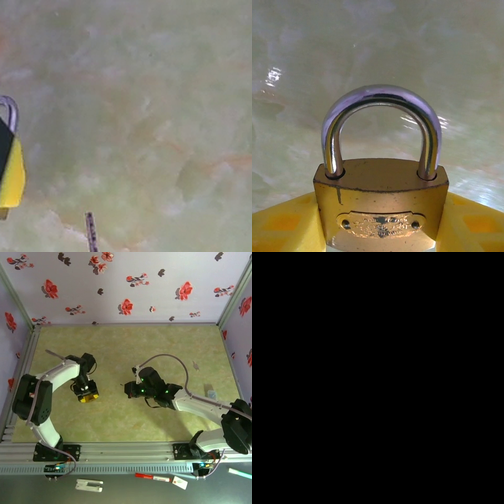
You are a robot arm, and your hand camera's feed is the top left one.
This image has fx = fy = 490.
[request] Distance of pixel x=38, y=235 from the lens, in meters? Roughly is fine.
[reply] 0.28
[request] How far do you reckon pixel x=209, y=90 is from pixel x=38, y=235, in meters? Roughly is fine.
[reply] 0.13
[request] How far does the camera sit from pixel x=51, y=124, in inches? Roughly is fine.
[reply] 12
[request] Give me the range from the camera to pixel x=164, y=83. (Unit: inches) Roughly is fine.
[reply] 10
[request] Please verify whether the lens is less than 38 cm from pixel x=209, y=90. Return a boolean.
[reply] True
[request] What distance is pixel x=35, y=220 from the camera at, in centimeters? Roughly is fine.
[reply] 29
